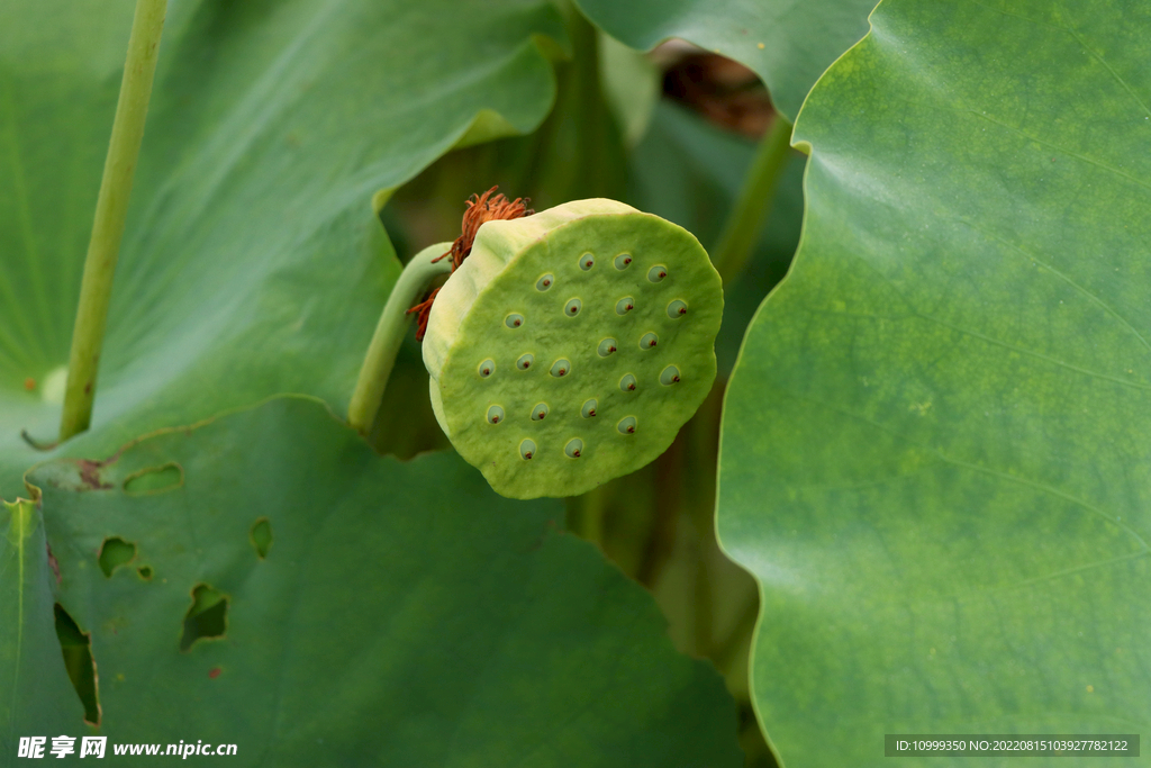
> How wide is the lotus stem at 393,333, so I know how far to open the claw (inches)?
The lotus stem at 393,333: about 0.4 inches.
